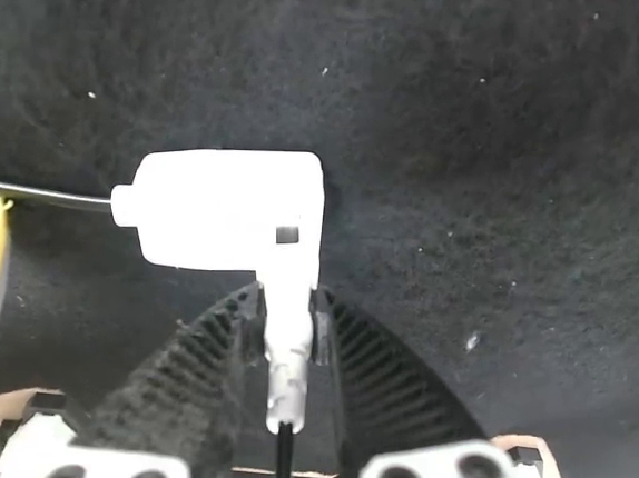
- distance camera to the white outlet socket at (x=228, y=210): 13.0 centimetres
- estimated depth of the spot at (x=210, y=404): 9.0 centimetres
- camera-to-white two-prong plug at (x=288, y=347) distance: 12.3 centimetres
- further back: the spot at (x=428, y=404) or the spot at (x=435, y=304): the spot at (x=435, y=304)
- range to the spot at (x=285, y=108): 12.9 centimetres
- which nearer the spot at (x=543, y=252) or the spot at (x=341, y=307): the spot at (x=341, y=307)
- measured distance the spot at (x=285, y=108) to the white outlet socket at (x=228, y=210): 3.0 centimetres
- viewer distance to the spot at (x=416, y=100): 12.9 centimetres
